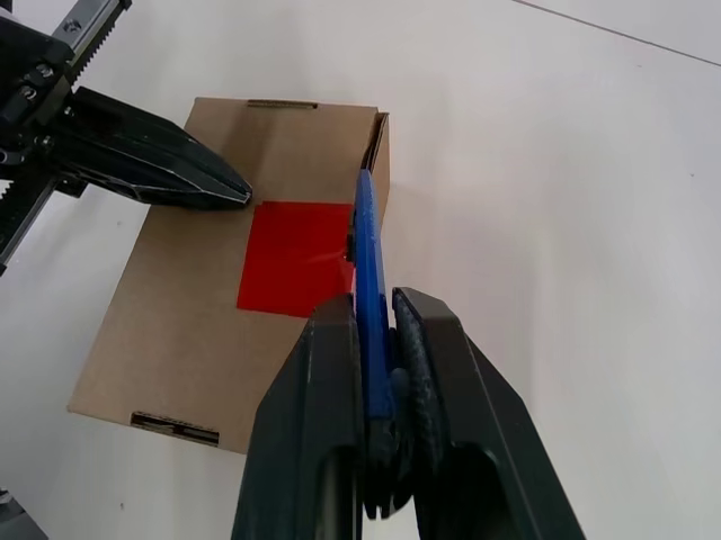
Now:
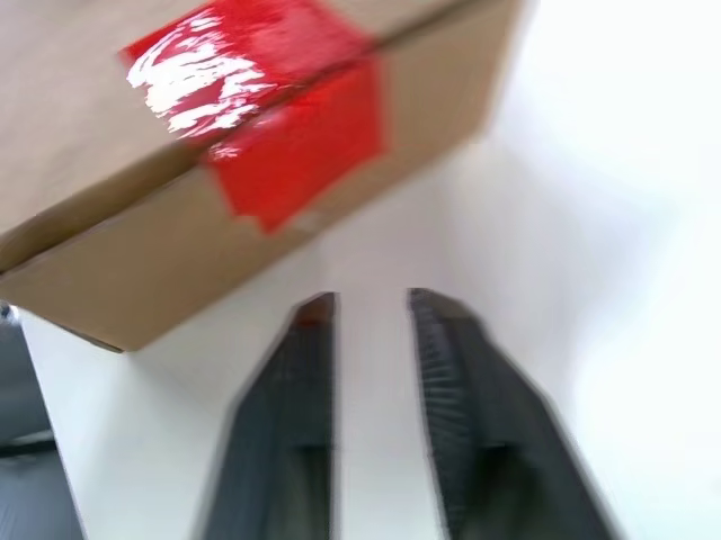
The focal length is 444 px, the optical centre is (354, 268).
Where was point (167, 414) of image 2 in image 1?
out of view
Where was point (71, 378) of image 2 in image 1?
out of view
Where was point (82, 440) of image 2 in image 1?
out of view
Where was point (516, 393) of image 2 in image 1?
on the gripper
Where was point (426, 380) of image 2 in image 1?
on the gripper
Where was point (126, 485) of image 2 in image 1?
out of view
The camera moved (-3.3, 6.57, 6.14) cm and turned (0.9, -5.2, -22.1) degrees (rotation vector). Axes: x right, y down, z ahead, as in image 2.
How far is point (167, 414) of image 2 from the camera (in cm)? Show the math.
Same point in image 1: out of view, so can't triangulate
Depth by eye ≈ 12.4 cm
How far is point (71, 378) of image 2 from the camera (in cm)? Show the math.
Same point in image 1: out of view, so can't triangulate
Depth by eye ≈ 12.9 cm
